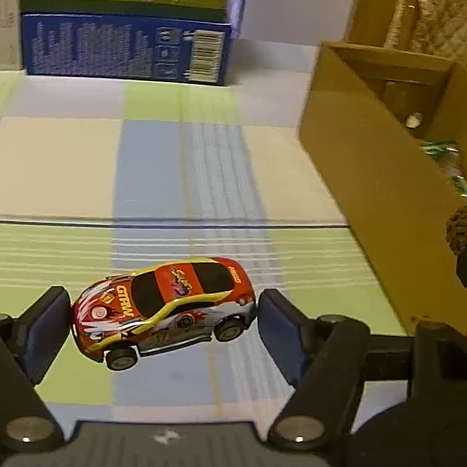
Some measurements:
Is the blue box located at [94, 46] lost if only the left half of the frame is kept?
No.
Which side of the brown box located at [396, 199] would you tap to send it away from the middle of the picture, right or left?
Left.
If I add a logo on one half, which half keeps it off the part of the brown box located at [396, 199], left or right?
Left.
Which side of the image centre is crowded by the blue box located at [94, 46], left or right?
Left.
